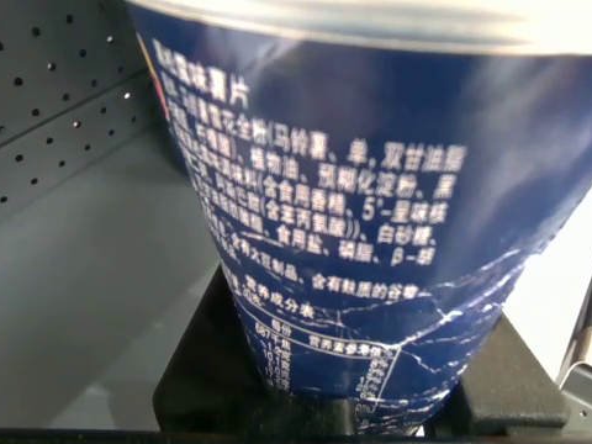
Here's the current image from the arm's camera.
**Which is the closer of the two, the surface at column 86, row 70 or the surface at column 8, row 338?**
surface at column 8, row 338

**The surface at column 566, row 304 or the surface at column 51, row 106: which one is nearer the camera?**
surface at column 51, row 106

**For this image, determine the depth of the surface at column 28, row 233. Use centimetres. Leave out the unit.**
31.1

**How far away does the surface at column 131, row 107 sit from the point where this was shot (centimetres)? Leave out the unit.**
36.1

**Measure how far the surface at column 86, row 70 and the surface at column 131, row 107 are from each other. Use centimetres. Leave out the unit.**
5.4

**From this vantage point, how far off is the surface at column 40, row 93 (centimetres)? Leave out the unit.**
28.9

